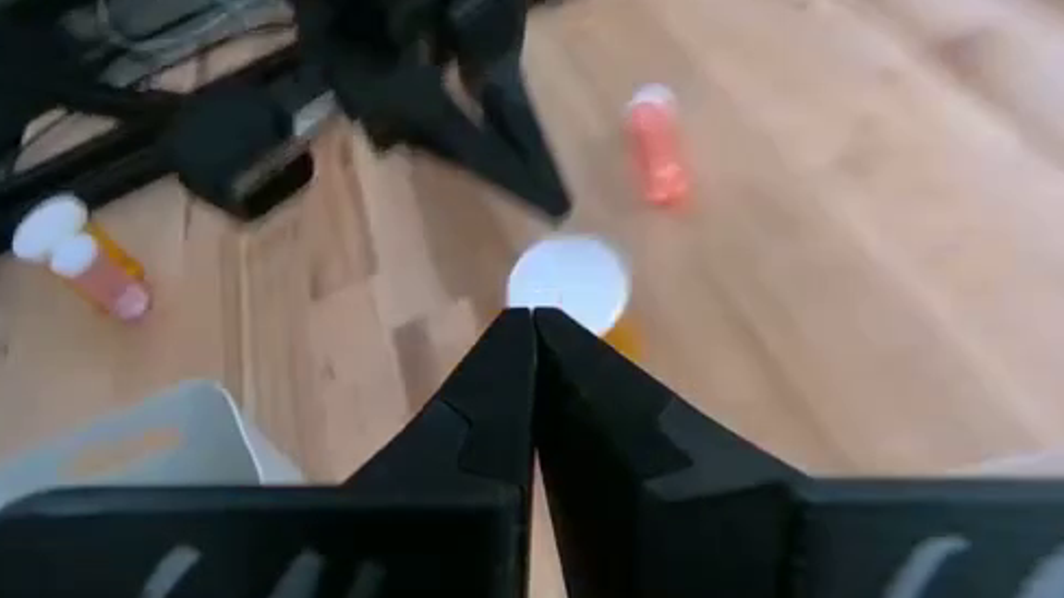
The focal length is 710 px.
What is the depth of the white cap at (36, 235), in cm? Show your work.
Actual size ≈ 4.7 cm
Edges: (14, 254), (78, 202)
Size in the image = sqrt((78 - 14)^2 + (254 - 202)^2) = 82 px
Distance = focal length * actual size / size in the image = 710 * 4.7 / 82 = 40.7 cm
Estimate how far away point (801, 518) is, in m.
0.035
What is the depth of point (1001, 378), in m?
0.259
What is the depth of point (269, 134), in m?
0.229
